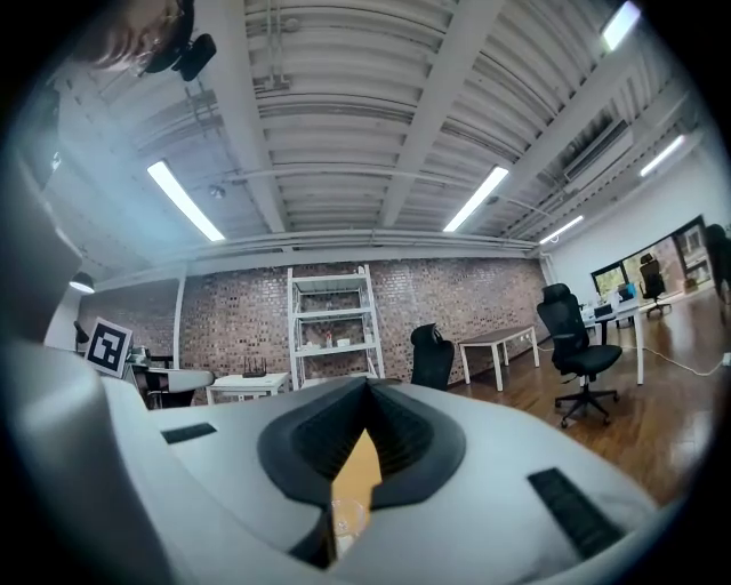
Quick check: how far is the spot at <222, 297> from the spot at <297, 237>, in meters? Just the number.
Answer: 1.586
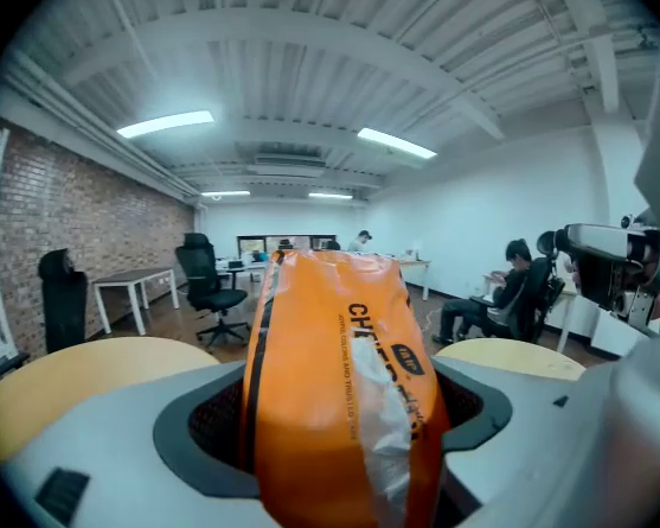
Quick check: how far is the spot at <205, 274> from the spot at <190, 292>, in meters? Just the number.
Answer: 0.265
